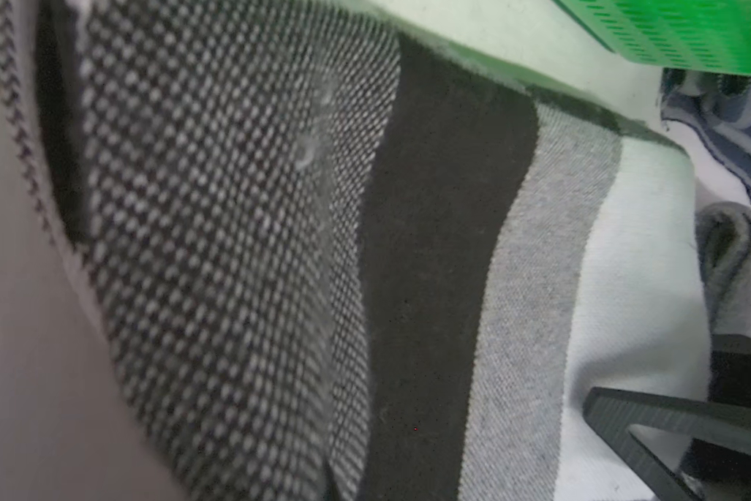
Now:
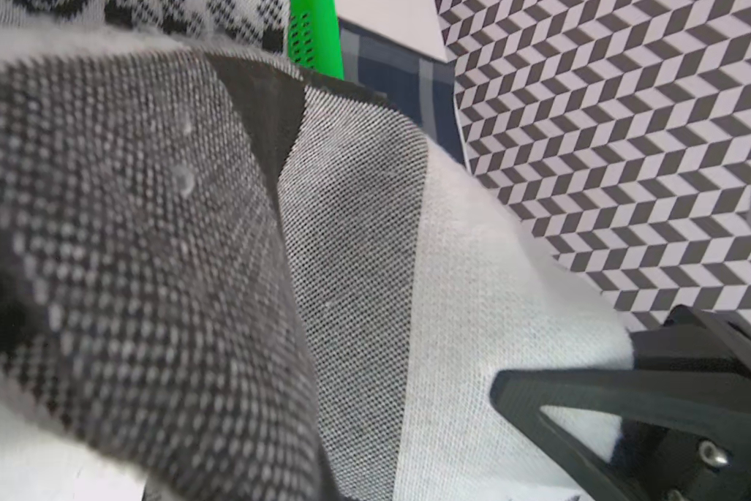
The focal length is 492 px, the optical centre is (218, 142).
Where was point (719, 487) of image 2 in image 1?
moved
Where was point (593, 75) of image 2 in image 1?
out of view
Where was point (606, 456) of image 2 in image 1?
moved
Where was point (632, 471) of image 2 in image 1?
moved
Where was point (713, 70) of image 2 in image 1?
out of view
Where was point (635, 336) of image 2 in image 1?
moved
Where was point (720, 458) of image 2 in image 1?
moved
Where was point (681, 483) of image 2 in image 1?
moved
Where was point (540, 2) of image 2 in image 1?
out of view
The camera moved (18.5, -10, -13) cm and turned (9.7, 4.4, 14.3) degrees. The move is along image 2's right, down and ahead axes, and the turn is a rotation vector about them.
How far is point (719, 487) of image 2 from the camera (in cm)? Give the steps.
Match in image 1: it moved, so can't triangulate
Depth by eye ≈ 15.5 cm
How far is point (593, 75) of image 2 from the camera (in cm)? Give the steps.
Match in image 1: out of view, so can't triangulate
Depth by eye ≈ 63.2 cm
